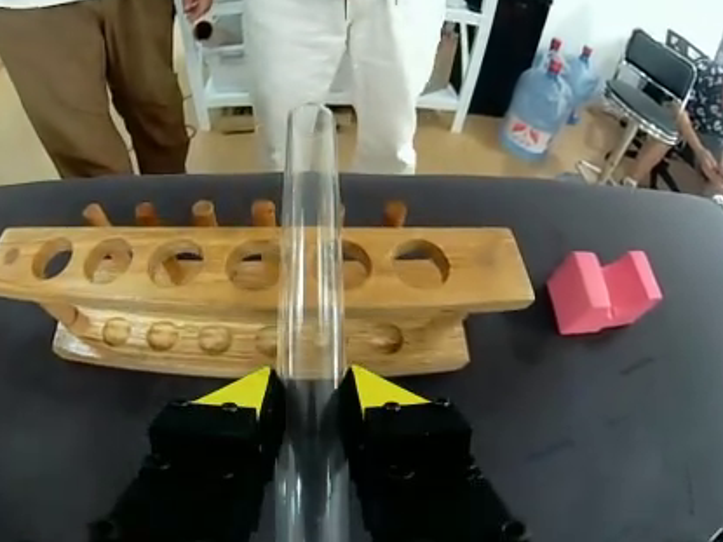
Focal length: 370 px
Could you estimate how far the pink block located at x=603, y=291 is from the camera (centimeters)?
Somewhere near 19.9 cm.
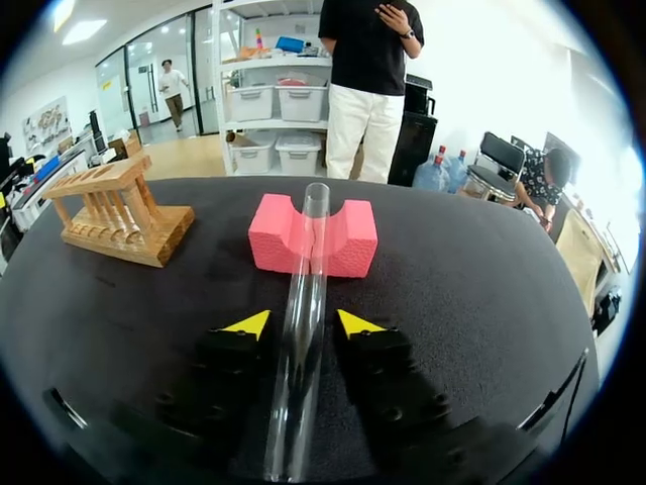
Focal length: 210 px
Could you estimate how far the spot at x=456, y=226 is from the camera (centimeters)?
Somewhere near 20.2 cm.
